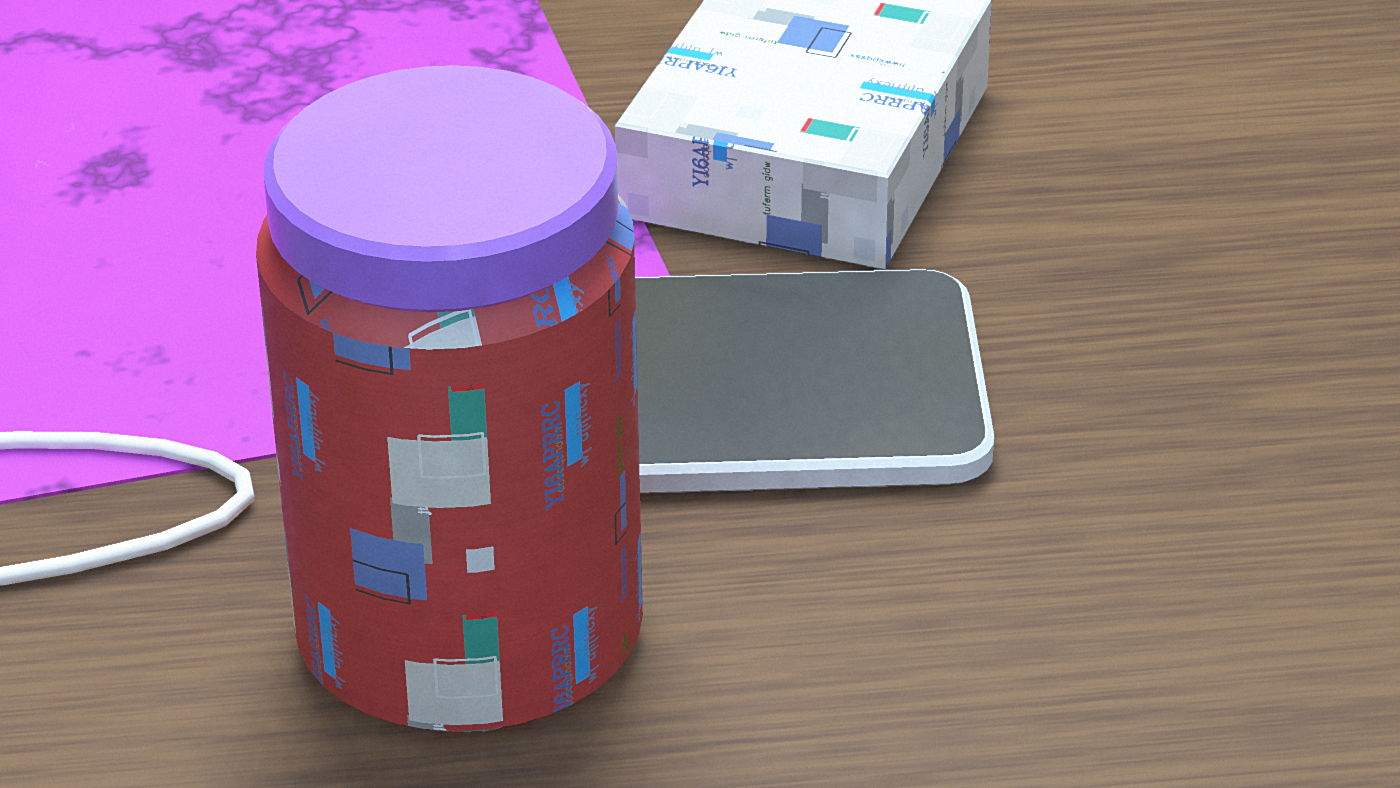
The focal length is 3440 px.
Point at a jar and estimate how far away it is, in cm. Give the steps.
Location: (454, 395)
Edges: (438, 66), (463, 732)
Apparent size = sqrt((463 - 438)^2 + (732 - 66)^2) = 666 px
True size ≈ 13.6 cm
Distance from the camera = focal length * true size / apparent size = 3440 * 13.6 / 666 = 70.2 cm
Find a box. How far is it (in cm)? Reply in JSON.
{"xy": [804, 121], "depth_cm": 84.7}
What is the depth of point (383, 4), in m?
0.950
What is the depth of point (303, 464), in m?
0.681
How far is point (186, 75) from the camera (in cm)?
92.0
